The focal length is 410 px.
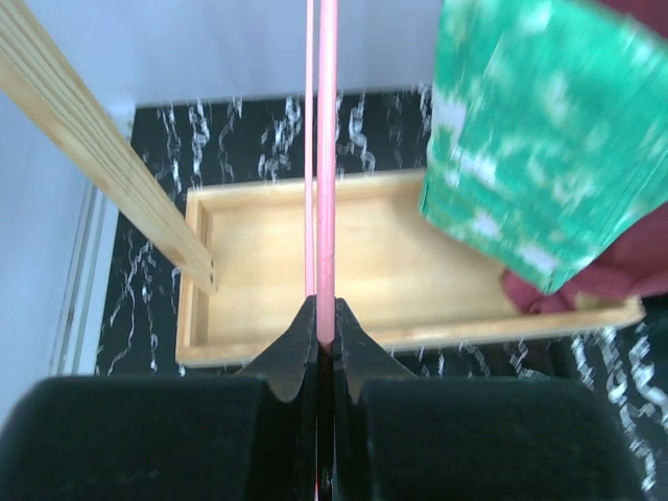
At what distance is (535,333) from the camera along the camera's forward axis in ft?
1.646

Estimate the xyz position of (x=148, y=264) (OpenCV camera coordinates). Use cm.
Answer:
(-26.8, 1.5, 58.2)

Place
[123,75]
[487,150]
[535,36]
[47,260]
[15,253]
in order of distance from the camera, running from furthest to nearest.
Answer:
[123,75] > [47,260] > [15,253] > [487,150] > [535,36]

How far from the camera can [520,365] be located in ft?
1.707

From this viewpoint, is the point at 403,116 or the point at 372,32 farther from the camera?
the point at 403,116

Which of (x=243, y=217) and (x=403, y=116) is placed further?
(x=403, y=116)

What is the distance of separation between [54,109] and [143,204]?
0.121 meters

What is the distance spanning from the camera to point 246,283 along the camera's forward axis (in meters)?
0.562

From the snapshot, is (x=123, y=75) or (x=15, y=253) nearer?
(x=15, y=253)

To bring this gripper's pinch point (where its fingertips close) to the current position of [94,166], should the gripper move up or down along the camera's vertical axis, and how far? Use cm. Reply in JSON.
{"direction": "up", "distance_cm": 8.1}

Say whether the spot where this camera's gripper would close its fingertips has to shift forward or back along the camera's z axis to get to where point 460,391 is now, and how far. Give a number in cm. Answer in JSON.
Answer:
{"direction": "back", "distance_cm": 11.3}

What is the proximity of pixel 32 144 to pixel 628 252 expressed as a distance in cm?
76.2

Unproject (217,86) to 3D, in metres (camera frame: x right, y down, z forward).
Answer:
(-0.196, -0.280, 0.674)

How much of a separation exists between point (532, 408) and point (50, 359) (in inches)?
25.75

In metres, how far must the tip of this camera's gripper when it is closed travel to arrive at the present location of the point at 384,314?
0.404

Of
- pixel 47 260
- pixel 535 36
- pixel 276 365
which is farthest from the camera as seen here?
pixel 47 260

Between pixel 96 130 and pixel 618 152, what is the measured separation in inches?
13.71

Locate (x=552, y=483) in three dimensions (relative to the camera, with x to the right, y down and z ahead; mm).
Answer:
(16, 17, 29)

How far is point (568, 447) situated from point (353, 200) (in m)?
0.580

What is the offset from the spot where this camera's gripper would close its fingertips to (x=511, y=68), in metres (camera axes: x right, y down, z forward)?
(0.131, -0.155, 0.145)

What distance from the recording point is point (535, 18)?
0.275 m

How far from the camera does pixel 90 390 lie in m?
0.033

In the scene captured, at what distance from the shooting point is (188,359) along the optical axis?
48.0 cm

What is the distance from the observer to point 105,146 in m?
0.294

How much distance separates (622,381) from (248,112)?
67.5 cm

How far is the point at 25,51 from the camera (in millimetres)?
214

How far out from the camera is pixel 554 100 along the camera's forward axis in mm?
275
